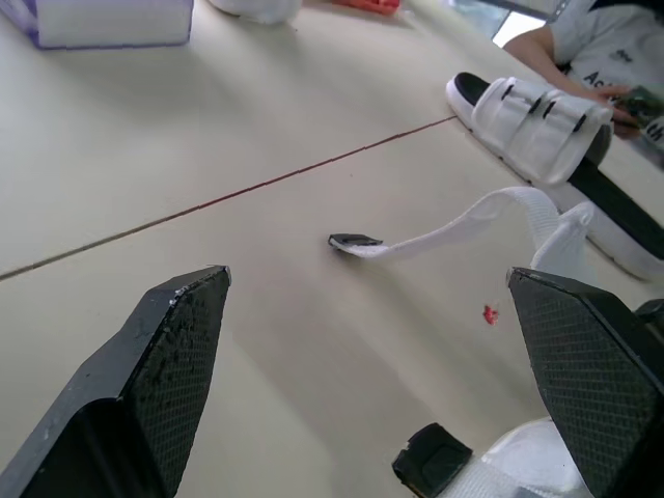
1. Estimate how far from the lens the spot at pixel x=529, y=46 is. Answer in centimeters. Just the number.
95.1
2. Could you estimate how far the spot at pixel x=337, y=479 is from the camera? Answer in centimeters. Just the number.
14.6
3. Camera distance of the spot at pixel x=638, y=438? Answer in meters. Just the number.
0.060
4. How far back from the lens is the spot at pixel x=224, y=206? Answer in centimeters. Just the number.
20.6
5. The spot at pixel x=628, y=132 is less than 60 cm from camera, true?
No
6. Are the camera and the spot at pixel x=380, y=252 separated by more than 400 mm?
No
